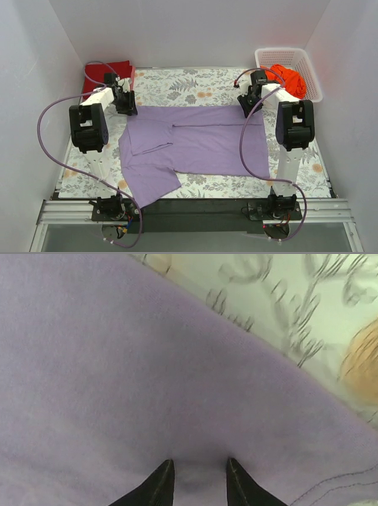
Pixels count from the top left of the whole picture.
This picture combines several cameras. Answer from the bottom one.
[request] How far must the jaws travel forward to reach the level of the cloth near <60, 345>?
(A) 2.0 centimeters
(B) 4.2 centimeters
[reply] A
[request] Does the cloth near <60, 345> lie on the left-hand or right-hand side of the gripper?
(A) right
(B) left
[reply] B
